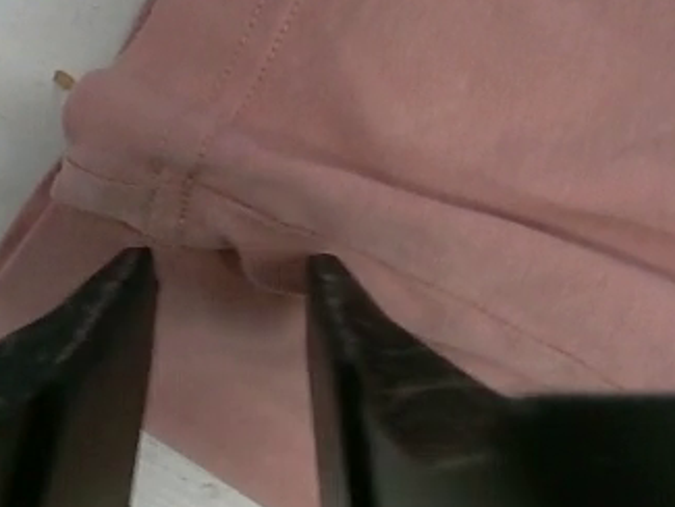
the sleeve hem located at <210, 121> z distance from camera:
16.5 centimeters
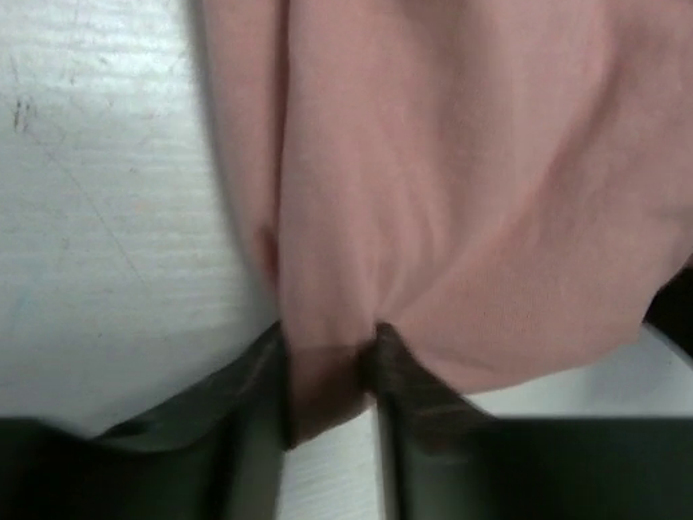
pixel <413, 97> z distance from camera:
14.2 centimeters
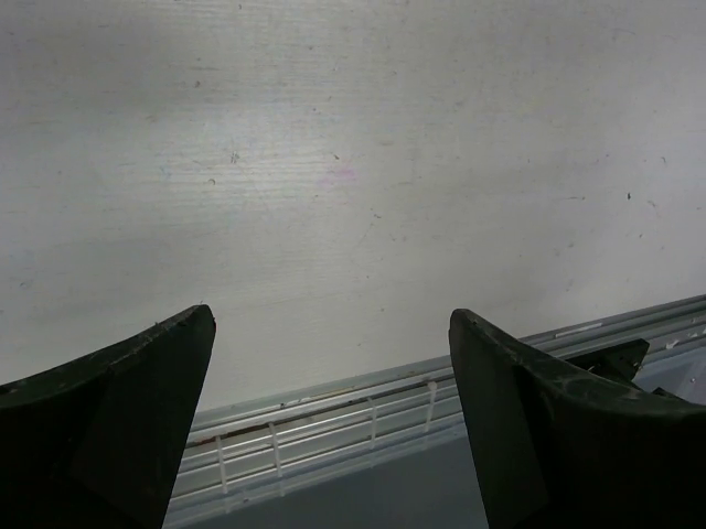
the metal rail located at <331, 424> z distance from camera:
41.8 centimeters
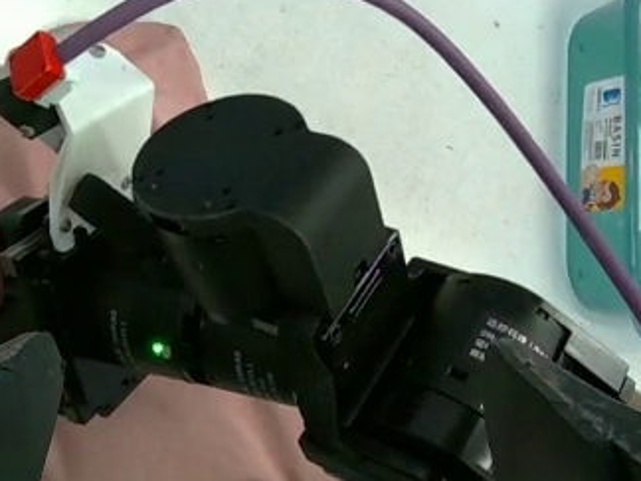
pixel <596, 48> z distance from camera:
75.6 centimeters
